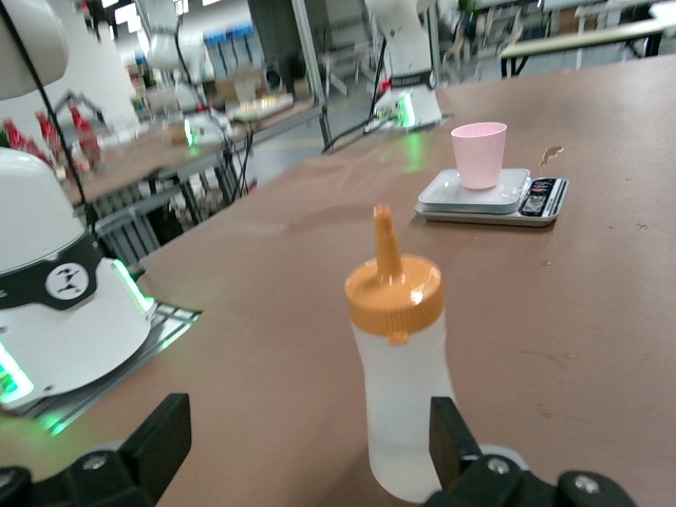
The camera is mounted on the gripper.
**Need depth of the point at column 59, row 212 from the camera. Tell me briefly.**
Around 413 mm.

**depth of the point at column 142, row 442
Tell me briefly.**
Roughly 116 mm from the viewpoint.

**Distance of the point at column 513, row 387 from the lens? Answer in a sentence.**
That's 337 mm.

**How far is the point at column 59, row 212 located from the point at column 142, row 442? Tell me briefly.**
Somewhere around 388 mm.

